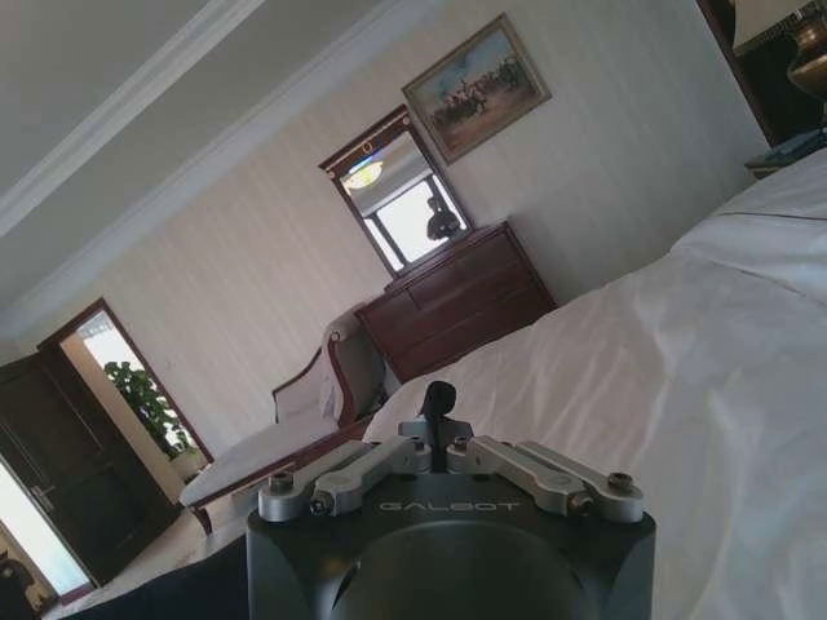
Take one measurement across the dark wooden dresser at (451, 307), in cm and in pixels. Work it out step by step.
True size ≈ 112.3 cm
Edges: (380, 350), (528, 262)
Size in the image = √((528 − 380)² + (350 − 262)²) = 172 px
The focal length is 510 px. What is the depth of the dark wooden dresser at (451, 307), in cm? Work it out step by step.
Distance = focal length × true size ÷ size in the image = 510 × 112.3 ÷ 172 = 333.0 cm
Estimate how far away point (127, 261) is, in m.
4.24
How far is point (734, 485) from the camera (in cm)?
57.8
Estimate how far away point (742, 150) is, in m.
3.13
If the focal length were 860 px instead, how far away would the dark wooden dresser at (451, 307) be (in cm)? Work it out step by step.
Distance = focal length × true size ÷ size in the image = 860 × 112.3 ÷ 172 = 561.5 cm
